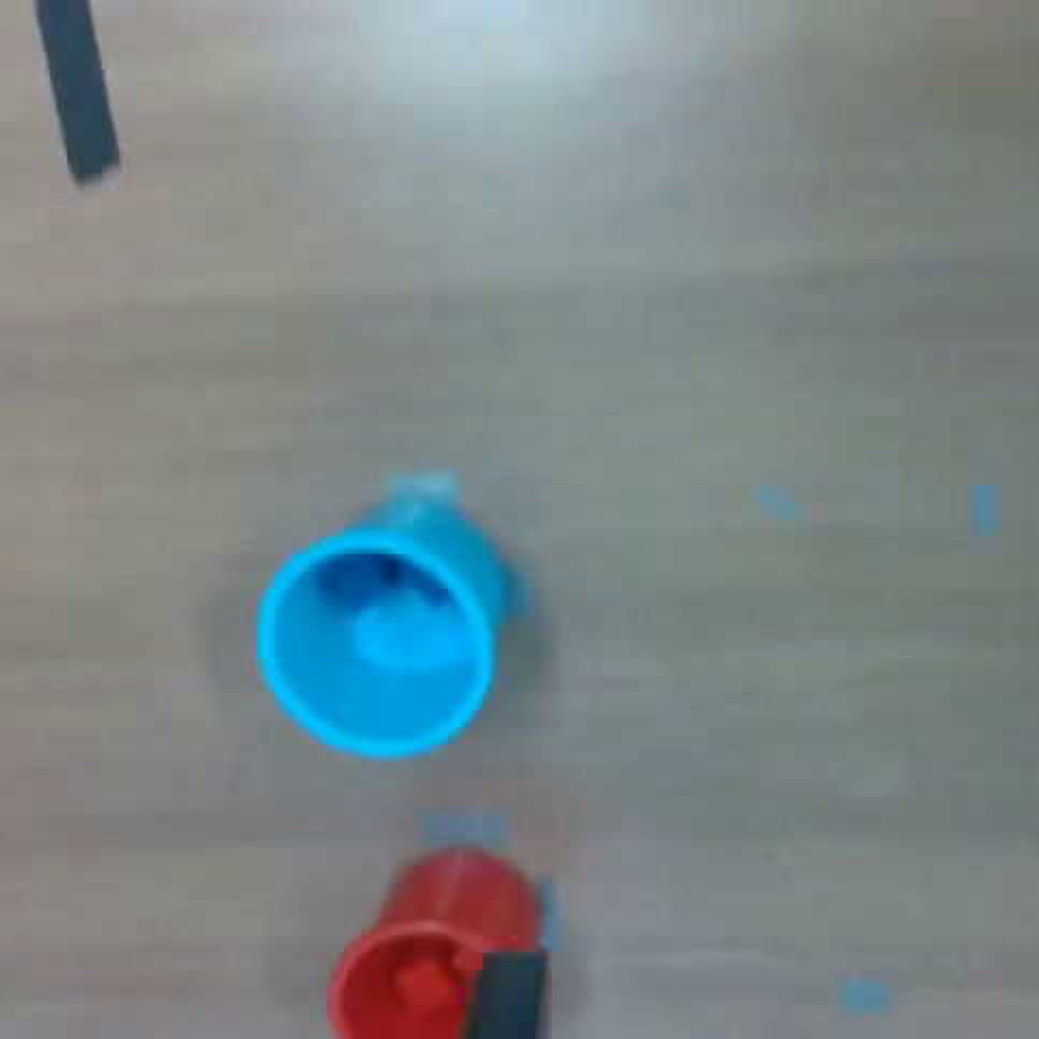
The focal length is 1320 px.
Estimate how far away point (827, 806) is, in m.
0.643
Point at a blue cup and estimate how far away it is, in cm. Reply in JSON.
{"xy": [379, 622], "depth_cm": 62.2}
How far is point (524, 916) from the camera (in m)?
0.659
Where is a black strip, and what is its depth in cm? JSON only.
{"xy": [89, 98], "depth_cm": 55.7}
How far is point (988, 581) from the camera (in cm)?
59.7
